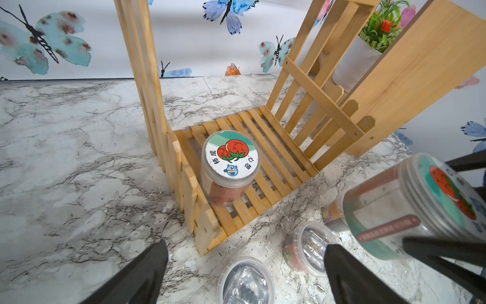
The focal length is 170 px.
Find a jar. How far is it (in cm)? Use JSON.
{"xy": [230, 156], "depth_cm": 23.0}
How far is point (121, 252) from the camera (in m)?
0.231
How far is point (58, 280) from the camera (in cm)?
20.2
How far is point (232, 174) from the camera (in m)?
0.216
